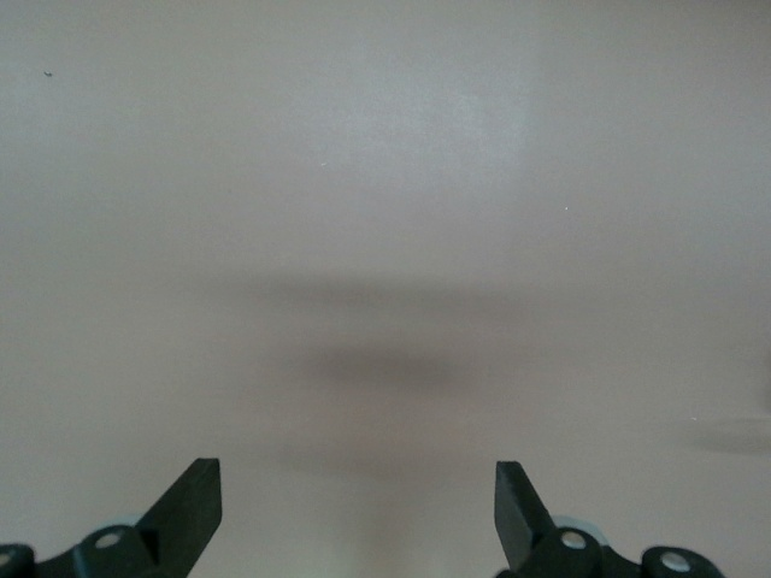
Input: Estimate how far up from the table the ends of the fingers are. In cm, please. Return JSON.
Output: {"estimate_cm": 38.5}
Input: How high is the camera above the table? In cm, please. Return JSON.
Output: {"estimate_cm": 53.1}
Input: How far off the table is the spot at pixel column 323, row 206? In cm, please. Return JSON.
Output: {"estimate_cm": 0.0}
